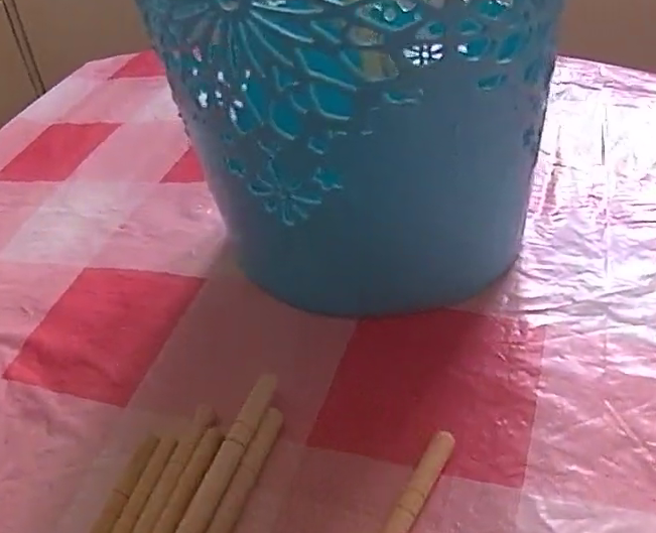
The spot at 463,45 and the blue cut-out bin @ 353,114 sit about 2.9 centimetres from each other.
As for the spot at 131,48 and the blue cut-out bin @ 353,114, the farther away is the spot at 131,48.
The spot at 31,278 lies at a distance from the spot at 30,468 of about 9.2 centimetres.
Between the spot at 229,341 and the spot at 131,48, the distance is 125.1 centimetres.
